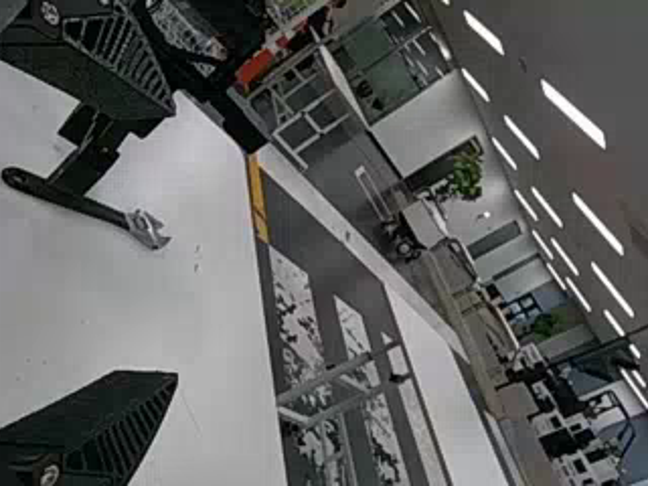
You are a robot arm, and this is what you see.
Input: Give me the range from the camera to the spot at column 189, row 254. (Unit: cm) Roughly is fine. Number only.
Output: 61
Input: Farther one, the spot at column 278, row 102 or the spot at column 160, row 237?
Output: spot at column 278, row 102
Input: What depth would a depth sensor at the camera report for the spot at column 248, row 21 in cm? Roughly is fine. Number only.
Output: 40
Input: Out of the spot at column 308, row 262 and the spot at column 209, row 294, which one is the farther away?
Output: spot at column 308, row 262
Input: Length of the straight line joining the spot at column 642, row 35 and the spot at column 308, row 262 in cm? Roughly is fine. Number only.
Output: 298
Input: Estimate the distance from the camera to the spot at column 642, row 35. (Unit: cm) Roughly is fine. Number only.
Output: 314
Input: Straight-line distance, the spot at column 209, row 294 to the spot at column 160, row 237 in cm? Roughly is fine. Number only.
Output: 10
